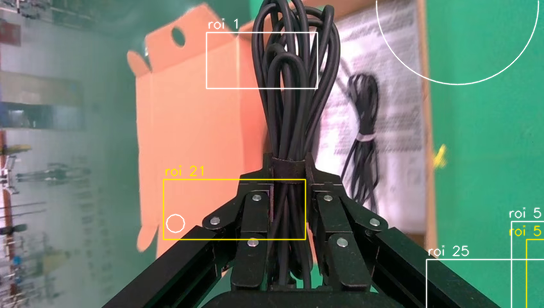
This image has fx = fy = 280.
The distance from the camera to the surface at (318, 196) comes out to 12 cm.
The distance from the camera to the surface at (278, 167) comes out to 15 cm.
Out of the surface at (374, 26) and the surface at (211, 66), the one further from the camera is the surface at (211, 66).
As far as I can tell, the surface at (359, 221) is 11 cm from the camera.
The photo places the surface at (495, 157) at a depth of 20 cm.
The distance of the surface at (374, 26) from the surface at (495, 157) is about 14 cm.
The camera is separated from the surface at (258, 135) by 32 cm.
